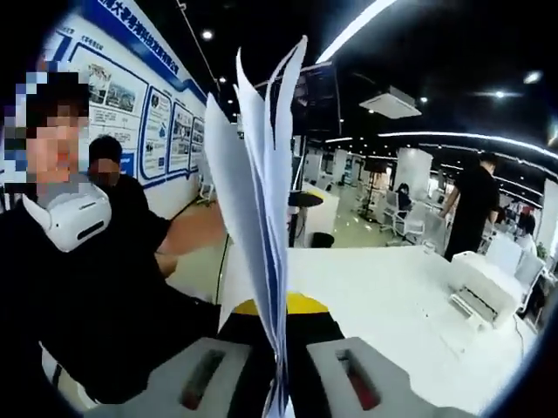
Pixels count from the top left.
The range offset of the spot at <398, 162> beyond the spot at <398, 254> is 13.2 feet.
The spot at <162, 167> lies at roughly 7.0 feet from the camera.
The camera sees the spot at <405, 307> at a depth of 1.4 feet.
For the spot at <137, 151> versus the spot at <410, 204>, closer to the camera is the spot at <137, 151>.
